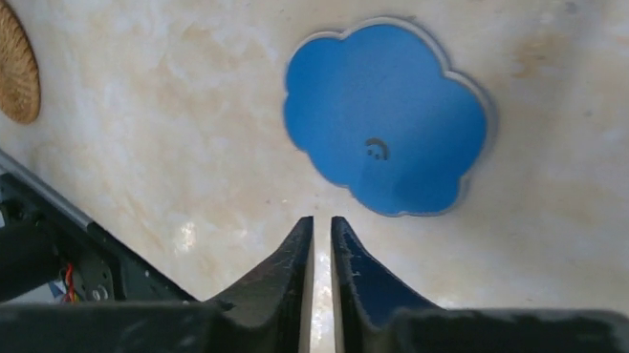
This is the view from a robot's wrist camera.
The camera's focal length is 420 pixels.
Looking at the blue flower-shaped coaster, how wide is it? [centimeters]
About 8.5 centimeters.

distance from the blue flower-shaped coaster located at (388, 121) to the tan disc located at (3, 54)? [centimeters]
About 33.4 centimeters, straight-line.

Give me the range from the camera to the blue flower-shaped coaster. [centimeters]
15.8 centimeters from the camera.

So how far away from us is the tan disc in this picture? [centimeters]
Depth: 32.2 centimeters.

